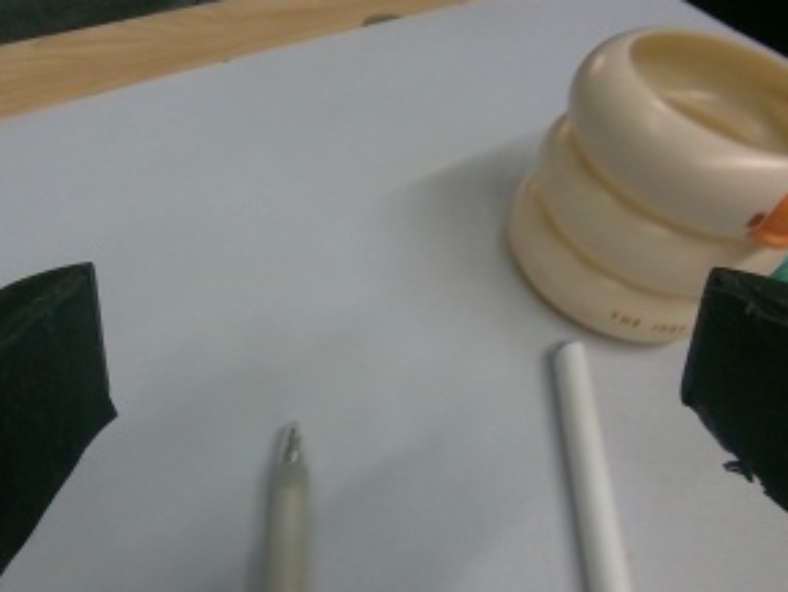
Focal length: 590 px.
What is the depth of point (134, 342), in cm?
22.0
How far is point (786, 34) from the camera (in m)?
0.753
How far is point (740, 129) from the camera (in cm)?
25.0
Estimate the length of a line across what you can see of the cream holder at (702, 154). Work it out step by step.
Actual size ≈ 13.0 cm
Edge pixels: (548, 300), (787, 60)
Size in pixels = √((787 - 548)² + (300 - 60)²) = 339 px
